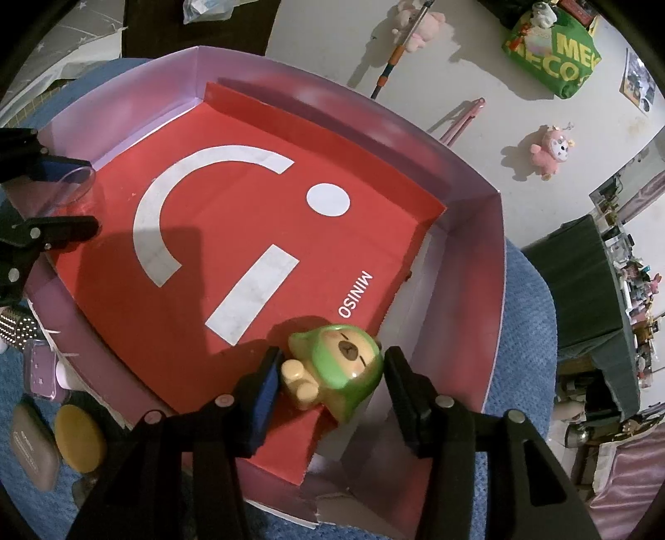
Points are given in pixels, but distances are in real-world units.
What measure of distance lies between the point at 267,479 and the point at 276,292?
4.00 inches

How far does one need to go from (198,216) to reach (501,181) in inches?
51.04

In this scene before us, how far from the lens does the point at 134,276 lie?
117 mm

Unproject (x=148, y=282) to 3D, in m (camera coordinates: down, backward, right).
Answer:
(-0.003, -0.119, -0.107)

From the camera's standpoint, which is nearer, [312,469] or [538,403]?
[312,469]

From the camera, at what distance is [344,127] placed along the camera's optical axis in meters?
0.172

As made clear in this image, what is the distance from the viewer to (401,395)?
0.278 ft

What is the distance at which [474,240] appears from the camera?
6.11 inches

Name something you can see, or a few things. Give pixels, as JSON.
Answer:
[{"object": "brown rounded case", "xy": [33, 450]}, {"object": "green bag", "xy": [552, 58]}, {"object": "glass cup", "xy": [72, 187]}, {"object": "yellow oval disc", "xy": [79, 438]}, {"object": "lilac case", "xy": [41, 369]}]

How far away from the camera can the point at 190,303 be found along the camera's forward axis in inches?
4.90

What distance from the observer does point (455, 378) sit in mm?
103

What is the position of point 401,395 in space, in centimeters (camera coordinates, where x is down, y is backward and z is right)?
(3.9, -8.5, 2.5)

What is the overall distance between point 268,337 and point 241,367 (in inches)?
0.87

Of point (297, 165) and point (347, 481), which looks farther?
point (297, 165)

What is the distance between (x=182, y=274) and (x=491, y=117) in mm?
1221

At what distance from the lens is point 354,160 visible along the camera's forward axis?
0.598 feet

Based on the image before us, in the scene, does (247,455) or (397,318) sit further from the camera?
(397,318)

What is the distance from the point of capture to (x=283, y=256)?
15.4 centimetres
